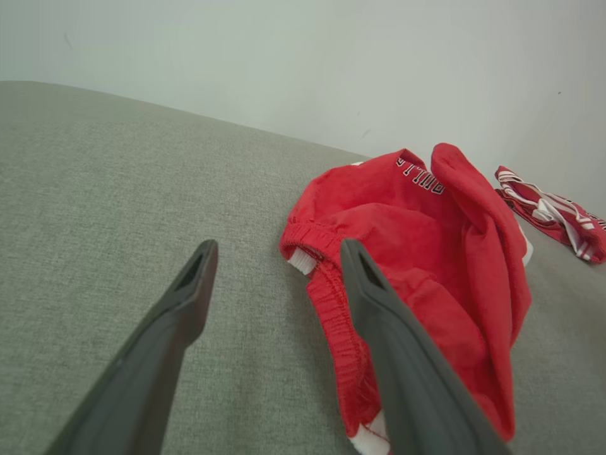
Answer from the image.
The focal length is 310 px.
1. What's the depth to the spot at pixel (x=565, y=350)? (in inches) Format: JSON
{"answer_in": 9.8}
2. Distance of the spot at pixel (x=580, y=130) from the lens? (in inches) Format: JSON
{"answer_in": 27.9}
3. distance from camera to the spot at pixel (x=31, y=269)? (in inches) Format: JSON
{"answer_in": 5.8}
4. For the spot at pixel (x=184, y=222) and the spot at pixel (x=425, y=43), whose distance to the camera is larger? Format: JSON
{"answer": "spot at pixel (x=425, y=43)"}
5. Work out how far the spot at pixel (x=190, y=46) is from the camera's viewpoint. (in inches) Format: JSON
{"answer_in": 19.2}
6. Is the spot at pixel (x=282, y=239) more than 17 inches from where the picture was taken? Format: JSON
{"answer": false}
